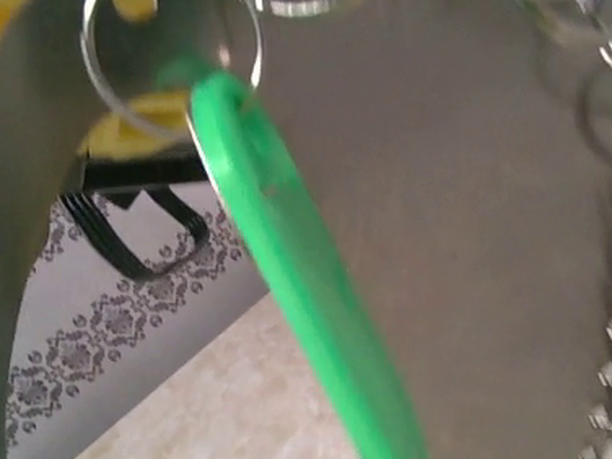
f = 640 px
Input: How much further from the camera does point (174,376) appear to be than point (173,435)?
Output: Roughly 0.091 meters farther from the camera.
Input: Depth-wise, which is further back, point (254,340) or point (288,420)?
Output: Point (254,340), I'd say.
Input: Distance of point (196,360) from the lens?
Output: 0.701 meters.
Input: Give me the range from the camera to point (173,415).
Output: It's 0.636 meters away.
Input: Distance, point (196,360) to point (174,376)?
Output: Around 0.028 meters, point to point.
Input: how far away is point (54,321) from the camera in this shot
Output: Somewhere near 0.696 meters.
